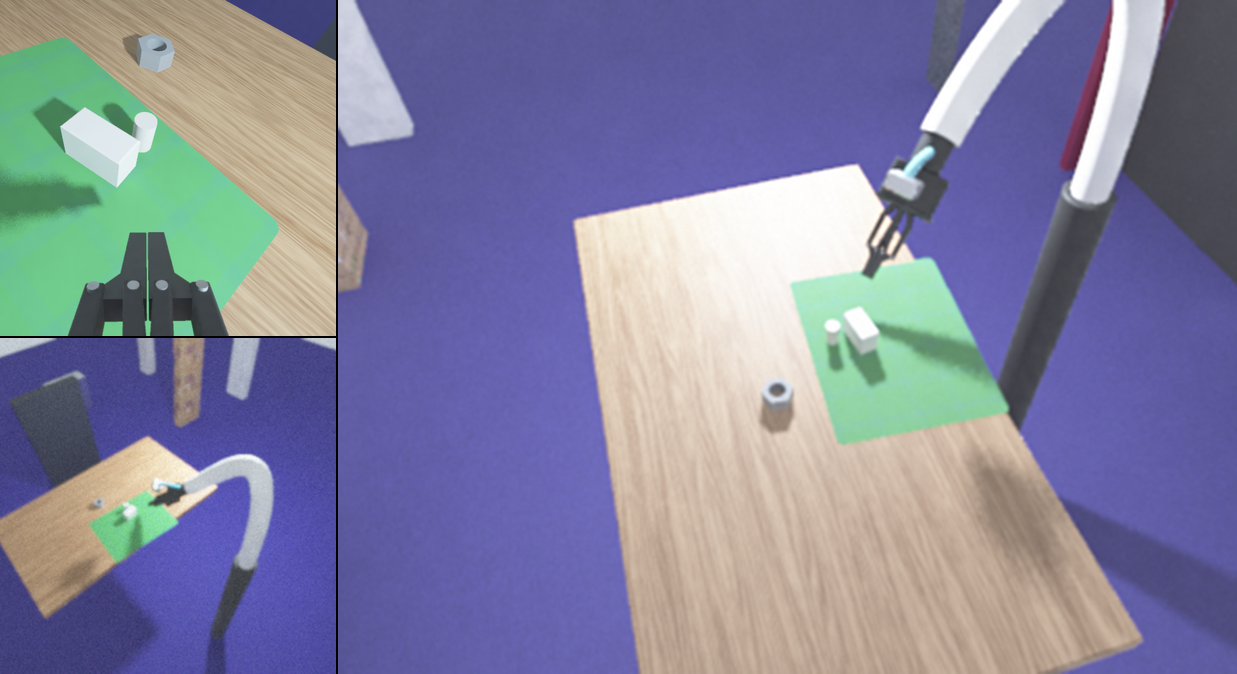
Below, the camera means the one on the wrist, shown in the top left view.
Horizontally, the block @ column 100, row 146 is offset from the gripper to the left.
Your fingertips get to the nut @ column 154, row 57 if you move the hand 9mm to the right, 116mm up and 177mm forward.
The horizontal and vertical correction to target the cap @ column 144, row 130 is 1mm to the left and 50mm up.
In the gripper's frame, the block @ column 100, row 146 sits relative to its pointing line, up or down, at 42mm up.
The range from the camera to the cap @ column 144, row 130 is 195mm.
